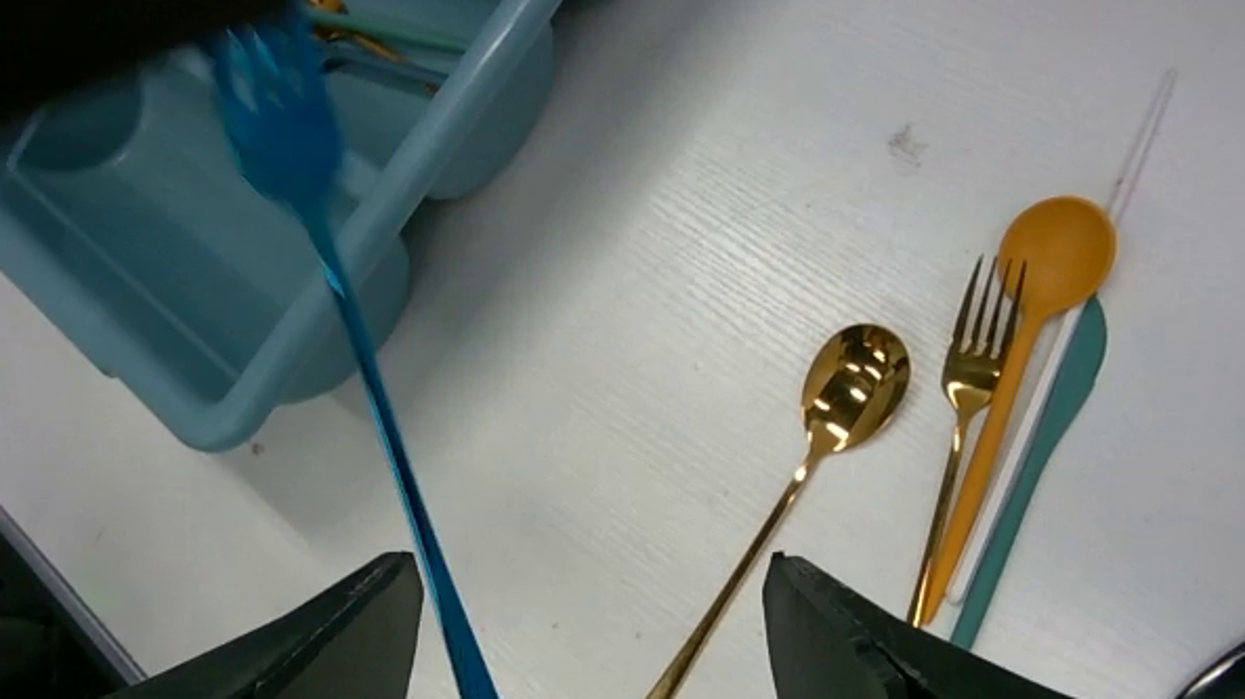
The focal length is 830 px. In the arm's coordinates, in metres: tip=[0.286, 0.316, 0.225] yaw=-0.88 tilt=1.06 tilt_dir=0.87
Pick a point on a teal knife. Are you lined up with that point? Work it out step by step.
Teal knife: pixel (1078, 376)
Spot straight below the gripper: (748, 588)
Gap right in the picture ≈ 0.134 m
Gap up in the picture ≈ 0.082 m
Picture right, in the arm's axes = (cos(yaw), sin(yaw)) = (cos(-0.88), sin(-0.88)) = (0.637, -0.771)
Picture up, in the arm's axes = (-sin(yaw), cos(yaw)) = (0.771, 0.637)
Move = gap right · picture right + gap up · picture up = 0.134 · (0.637, -0.771) + 0.082 · (0.771, 0.637) = (0.149, -0.051) m
New position = tip + move = (0.286, 0.316) + (0.149, -0.051) = (0.435, 0.265) m
Distance to move = √(0.149² + (-0.051)²) = 0.157 m
Lined up (within 0.02 m)? 0.157 ≥ 0.02, so no
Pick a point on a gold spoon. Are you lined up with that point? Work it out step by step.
Gold spoon: pixel (857, 376)
Spot straight below the gripper: (748, 588)
Gap right in the picture ≈ 0.050 m
Gap up in the picture ≈ 0.084 m
Picture right, in the arm's axes = (cos(yaw), sin(yaw)) = (cos(-0.88), sin(-0.88)) = (0.637, -0.771)
Picture up, in the arm's axes = (-sin(yaw), cos(yaw)) = (0.771, 0.637)
Move = gap right · picture right + gap up · picture up = 0.050 · (0.637, -0.771) + 0.084 · (0.771, 0.637) = (0.097, 0.015) m
New position = tip + move = (0.286, 0.316) + (0.097, 0.015) = (0.383, 0.331) m
Distance to move = √(0.097² + 0.015²) = 0.098 m
Lined up (within 0.02 m)? 0.098 ≥ 0.02, so no
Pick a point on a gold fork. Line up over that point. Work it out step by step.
Gold fork: pixel (975, 359)
Spot straight below the gripper: (748, 588)
Gap right in the picture ≈ 0.096 m
Gap up in the picture ≈ 0.091 m
Picture right, in the arm's axes = (cos(yaw), sin(yaw)) = (cos(-0.88), sin(-0.88)) = (0.637, -0.771)
Picture up, in the arm's axes = (-sin(yaw), cos(yaw)) = (0.771, 0.637)
Move = gap right · picture right + gap up · picture up = 0.096 · (0.637, -0.771) + 0.091 · (0.771, 0.637) = (0.131, -0.016) m
New position = tip + move = (0.286, 0.316) + (0.131, -0.016) = (0.417, 0.300) m
Distance to move = √(0.131² + (-0.016)²) = 0.132 m
Lined up to begin with (within 0.02 m)? 0.132 ≥ 0.02, so no
